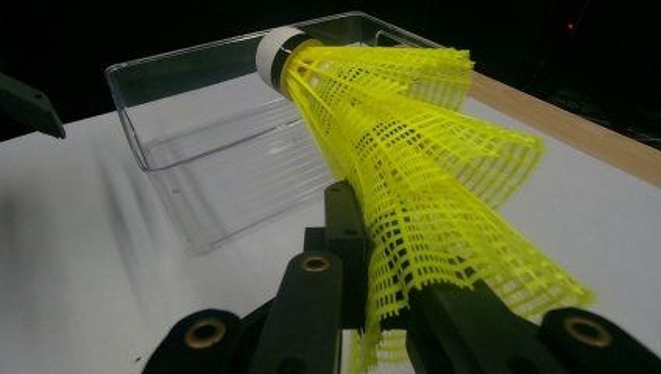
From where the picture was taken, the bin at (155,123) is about 348mm away.
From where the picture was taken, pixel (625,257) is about 228mm away.
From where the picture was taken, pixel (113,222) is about 255mm away.
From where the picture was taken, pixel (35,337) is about 192mm away.
